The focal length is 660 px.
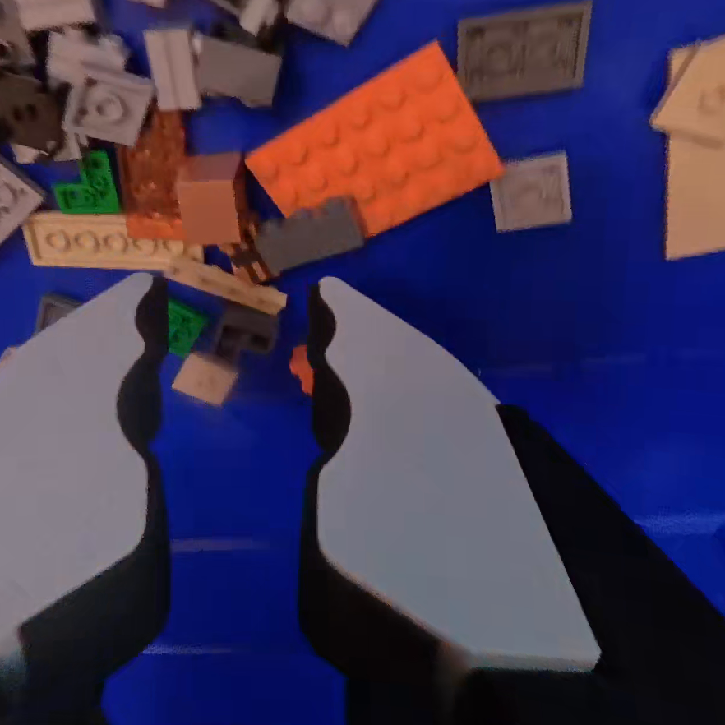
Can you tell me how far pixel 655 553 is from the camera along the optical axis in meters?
0.082

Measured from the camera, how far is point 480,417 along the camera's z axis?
97 mm

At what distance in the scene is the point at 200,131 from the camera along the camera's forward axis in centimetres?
14.7

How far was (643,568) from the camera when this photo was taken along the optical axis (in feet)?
0.260

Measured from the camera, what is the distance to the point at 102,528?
0.231ft

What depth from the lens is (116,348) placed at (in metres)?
0.098

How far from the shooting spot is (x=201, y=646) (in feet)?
0.498

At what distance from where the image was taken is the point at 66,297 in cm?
17.6
